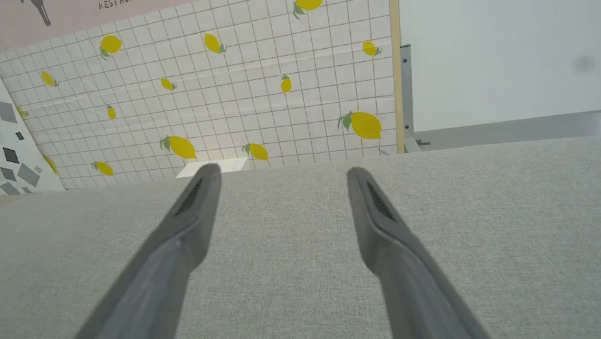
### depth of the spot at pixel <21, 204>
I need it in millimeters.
about 534 mm

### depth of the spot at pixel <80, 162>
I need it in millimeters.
about 1117 mm

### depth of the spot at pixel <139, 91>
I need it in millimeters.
about 942 mm

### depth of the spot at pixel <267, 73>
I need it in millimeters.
about 872 mm

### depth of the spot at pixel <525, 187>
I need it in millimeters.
about 326 mm

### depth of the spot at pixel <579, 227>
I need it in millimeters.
about 272 mm

